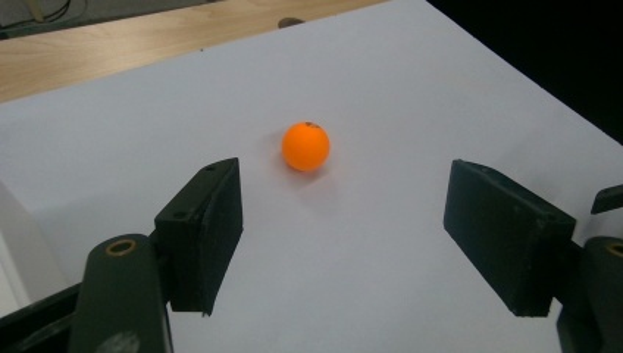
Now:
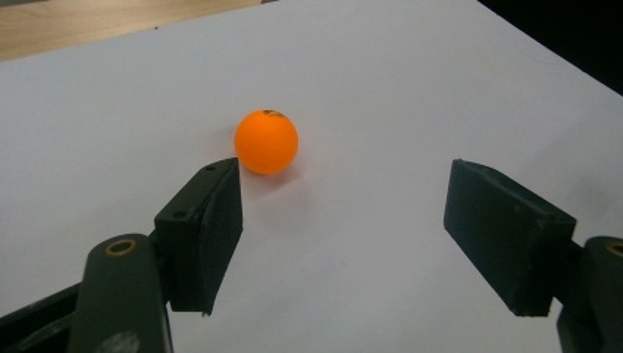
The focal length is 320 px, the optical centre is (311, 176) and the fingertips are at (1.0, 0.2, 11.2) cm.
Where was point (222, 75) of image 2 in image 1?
[260, 91]
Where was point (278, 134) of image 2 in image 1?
[316, 141]
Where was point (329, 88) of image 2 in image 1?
[345, 102]
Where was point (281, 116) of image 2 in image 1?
[317, 127]
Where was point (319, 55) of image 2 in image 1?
[335, 73]
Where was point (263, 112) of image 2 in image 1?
[304, 124]
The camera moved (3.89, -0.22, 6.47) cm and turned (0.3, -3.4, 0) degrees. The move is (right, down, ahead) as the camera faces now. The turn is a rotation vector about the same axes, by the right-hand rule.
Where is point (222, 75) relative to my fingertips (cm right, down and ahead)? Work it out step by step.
Match in image 1: (260, 91)
Lens distortion: small
Without the rotation = (260, 91) rotated by (-0.3, 3.4, 0) degrees = (279, 93)
Disparity in x = 279 - 222 = 57 px
Pixels from centre = 279 - 311 = -32 px
Depth = (focal length × move right - pixels from centre × move ahead) / disparity = (320 × 3.89 - (-32) × 6.47) / 57 = (1244.8 - (-207.04)) / 57 = 1451.84 / 57 = 25.5 cm
Right of the camera = (x - centre x) × depth / focal length = (222 - 311) × 25.5 / 320 = -7.1 cm
Down from the camera = (y - centre y) × depth / focal length = (75 - 176) × 25.5 / 320 = -8.0 cm
From the fingertips = (right, down, depth) - fingertips = (-7.1, -8.0, 25.5) - (1.0, 0.2, 11.2) = (-8.1, -8.2, 14.3) cm
Between the fingers? no
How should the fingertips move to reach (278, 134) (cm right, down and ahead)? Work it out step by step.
Match in image 1: (316, 141)
Lens distortion: small
Without the rotation = (316, 141) rotated by (-0.3, 3.4, 0) degrees = (335, 143)
Disparity in x = 335 - 278 = 57 px
Pixels from centre = 335 - 311 = 24 px
Depth = (focal length × move right - pixels from centre × move ahead) / disparity = (320 × 3.89 - 24 × 6.47) / 57 = (1244.8 - 155.28) / 57 = 1089.52 / 57 = 19.1 cm
Right of the camera = (x - centre x) × depth / focal length = (278 - 311) × 19.1 / 320 = -2.0 cm
Down from the camera = (y - centre y) × depth / focal length = (134 - 176) × 19.1 / 320 = -2.5 cm
From the fingertips = (right, down, depth) - fingertips = (-2.0, -2.5, 19.1) - (1.0, 0.2, 11.2) = (-3.0, -2.7, 7.9) cm
Between the fingers? no
